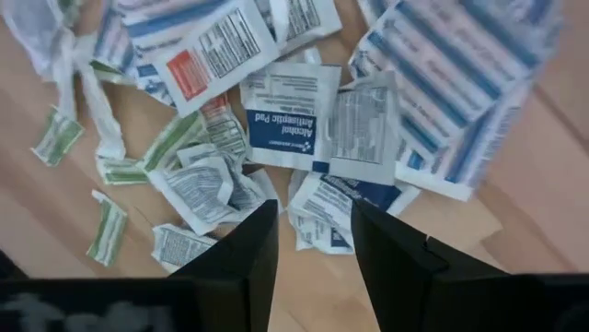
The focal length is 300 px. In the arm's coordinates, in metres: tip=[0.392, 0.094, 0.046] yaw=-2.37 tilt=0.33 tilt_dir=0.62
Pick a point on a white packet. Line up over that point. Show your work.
White packet: pixel (215, 58)
Spot straight below the gripper: (348, 173)
Offset right in the image ≈ -0.064 m
Offset up in the image ≈ 0.056 m
Image right, in the arm's axes = (cos(yaw), sin(yaw)) = (cos(-2.37), sin(-2.37)) = (-0.717, -0.697)
Image up, in the arm's axes = (-sin(yaw), cos(yaw)) = (0.697, -0.717)
Move = offset right × image right + offset up × image up = -0.064 × (-0.717, -0.697) + 0.056 × (0.697, -0.717) = (0.085, 0.004) m
Goal = tip + move = (0.392, 0.094) + (0.085, 0.004) = (0.477, 0.098) m
Distance to move = √(0.085² + 0.004²) = 0.085 m
Lined up to begin with (within 0.02 m)? 0.085 ≥ 0.02, so no
